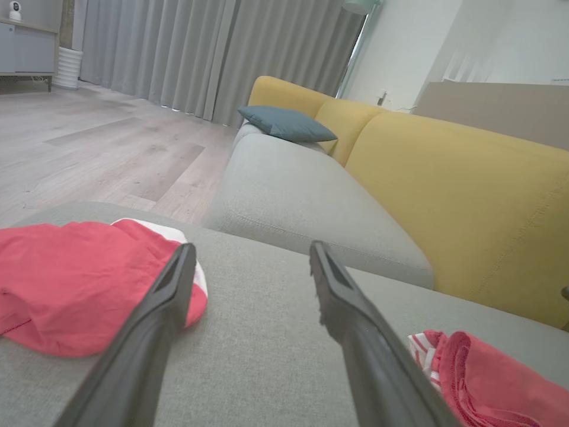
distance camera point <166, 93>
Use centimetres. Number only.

342.6

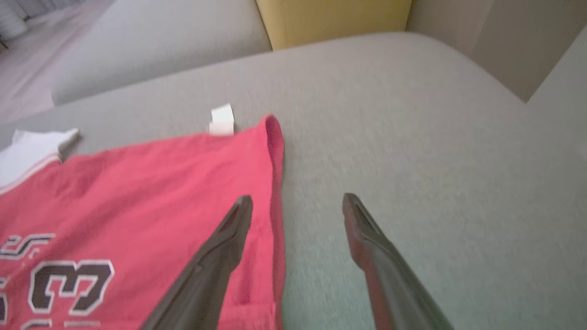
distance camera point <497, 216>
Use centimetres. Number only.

18.0

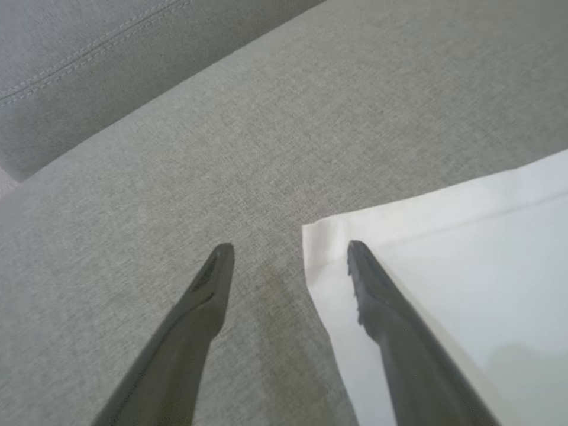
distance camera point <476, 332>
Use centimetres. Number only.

9.6

